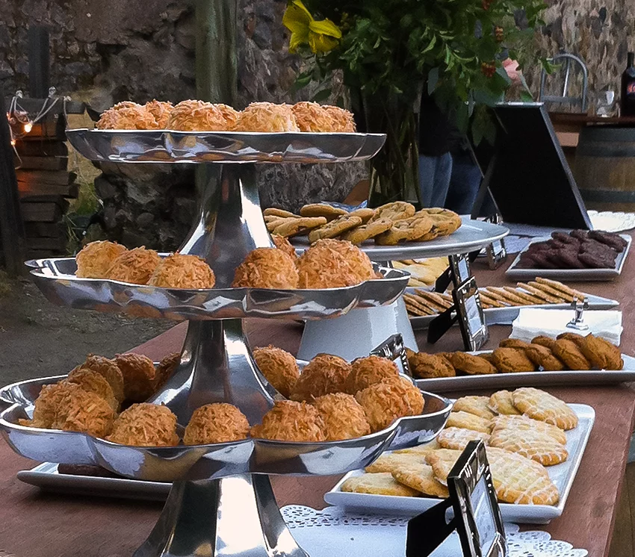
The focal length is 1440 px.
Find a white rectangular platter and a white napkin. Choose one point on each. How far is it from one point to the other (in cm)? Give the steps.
White rectangular platter: pixel (506, 509), depth ~ 126.5 cm
White napkin: pixel (560, 319), depth ~ 192.3 cm
Offset in the image plane ~ 21.6 cm
Depth offset = 192.3 - 126.5 = 65.8 cm
Distance = sqrt(offset in the image plane**2 + depth offset**2) = sqrt(21.6**2 + 65.8**2) = 69.3 cm
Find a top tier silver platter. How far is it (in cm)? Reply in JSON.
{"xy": [222, 145], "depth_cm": 108.5}
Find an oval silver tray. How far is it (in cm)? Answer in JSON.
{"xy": [208, 299], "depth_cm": 105.8}
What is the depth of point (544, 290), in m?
2.225
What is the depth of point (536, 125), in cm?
260.6
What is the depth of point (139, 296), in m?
1.064
